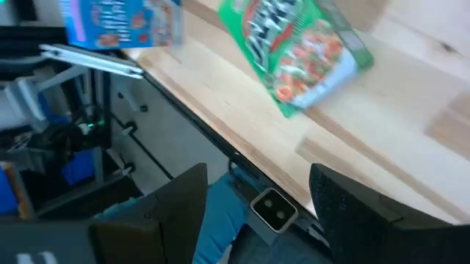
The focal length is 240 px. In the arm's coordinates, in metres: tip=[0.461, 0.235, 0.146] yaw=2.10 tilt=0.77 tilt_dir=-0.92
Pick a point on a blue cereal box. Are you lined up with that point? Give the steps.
Blue cereal box: at (108, 24)
Spot straight below the gripper: (365, 105)
Offset right in the picture ~ -0.231 m
Offset up in the picture ~ 0.063 m
Picture right, in the arm's axes = (cos(yaw), sin(yaw)) = (cos(2.10), sin(2.10)) = (-0.505, 0.863)
Picture up, in the arm's axes = (-sin(yaw), cos(yaw)) = (-0.863, -0.505)
Move = offset right * picture right + offset up * picture up = -0.231 * (-0.505, 0.863) + 0.063 * (-0.863, -0.505) = (0.062, -0.231) m
Goal = tip + move = (0.461, 0.235) + (0.062, -0.231) = (0.523, 0.004) m
Distance to move = sqrt(0.062**2 + (-0.231)**2) = 0.239 m
Lined up (within 0.02 m)? 0.239 >= 0.02, so no
